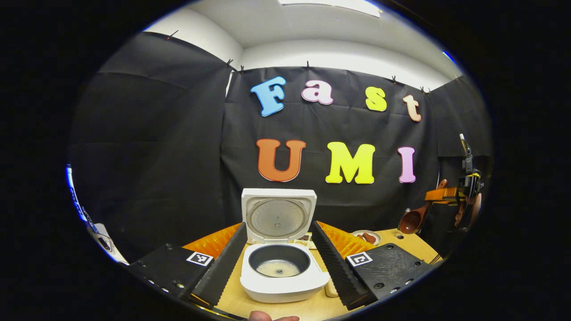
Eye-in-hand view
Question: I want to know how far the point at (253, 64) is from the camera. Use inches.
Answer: About 36.5 inches

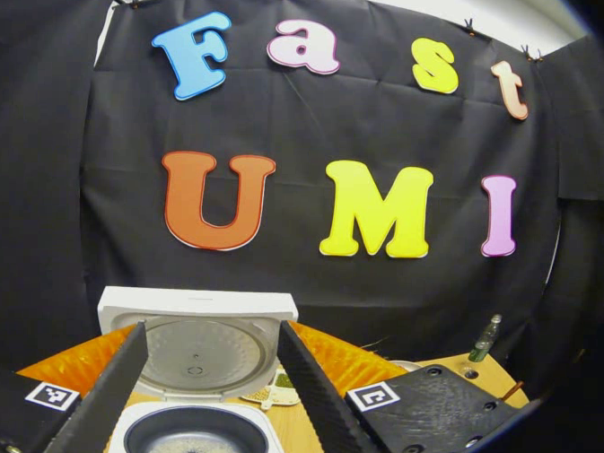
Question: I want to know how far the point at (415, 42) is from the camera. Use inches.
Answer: About 28.2 inches

